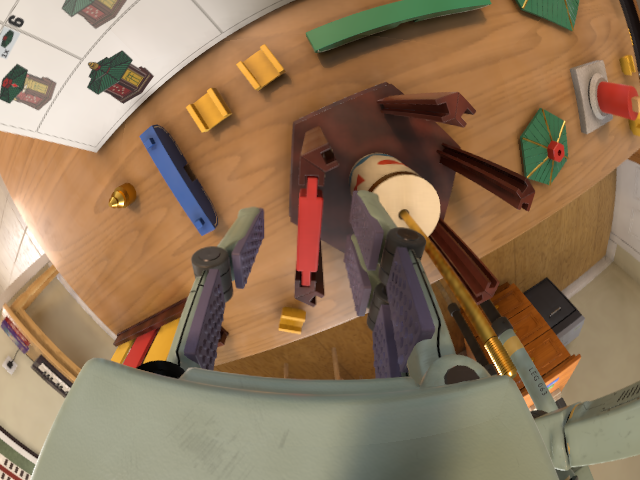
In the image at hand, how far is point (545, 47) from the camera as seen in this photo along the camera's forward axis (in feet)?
0.59

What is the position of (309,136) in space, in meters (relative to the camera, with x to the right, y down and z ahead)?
(-0.007, -0.071, 0.170)

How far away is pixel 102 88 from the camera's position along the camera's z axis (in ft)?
0.52

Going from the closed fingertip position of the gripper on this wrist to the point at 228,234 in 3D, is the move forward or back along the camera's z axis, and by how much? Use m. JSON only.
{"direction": "back", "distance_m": 0.019}

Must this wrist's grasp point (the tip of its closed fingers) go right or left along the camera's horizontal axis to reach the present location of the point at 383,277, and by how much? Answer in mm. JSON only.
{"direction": "right", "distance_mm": 31}

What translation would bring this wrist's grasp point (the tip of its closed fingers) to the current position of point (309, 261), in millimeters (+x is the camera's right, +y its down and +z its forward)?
(1, 11, 12)

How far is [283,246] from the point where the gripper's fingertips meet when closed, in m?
0.18

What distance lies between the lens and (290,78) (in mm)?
220

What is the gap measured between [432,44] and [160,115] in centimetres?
29.7

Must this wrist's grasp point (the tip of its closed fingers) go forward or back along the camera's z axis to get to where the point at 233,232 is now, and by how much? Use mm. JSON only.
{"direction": "back", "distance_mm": 18}

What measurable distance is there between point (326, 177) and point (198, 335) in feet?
0.66

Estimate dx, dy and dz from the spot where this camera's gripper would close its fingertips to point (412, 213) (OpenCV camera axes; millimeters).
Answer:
(71, -18, 43)

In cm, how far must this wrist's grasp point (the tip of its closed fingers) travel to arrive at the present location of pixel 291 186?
14.3

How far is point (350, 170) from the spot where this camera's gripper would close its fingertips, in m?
0.13

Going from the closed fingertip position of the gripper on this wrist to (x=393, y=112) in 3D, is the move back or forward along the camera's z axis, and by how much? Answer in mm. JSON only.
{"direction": "forward", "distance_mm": 46}

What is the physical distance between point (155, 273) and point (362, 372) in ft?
5.94

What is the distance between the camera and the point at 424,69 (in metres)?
0.21

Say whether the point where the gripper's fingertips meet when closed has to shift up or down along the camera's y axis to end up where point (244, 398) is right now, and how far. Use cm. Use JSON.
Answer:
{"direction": "down", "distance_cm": 2.3}

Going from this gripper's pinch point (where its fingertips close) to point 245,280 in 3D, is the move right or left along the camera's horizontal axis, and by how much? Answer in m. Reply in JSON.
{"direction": "left", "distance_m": 0.024}

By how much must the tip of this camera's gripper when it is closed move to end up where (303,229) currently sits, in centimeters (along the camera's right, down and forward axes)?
(-0.1, -0.6, 0.3)
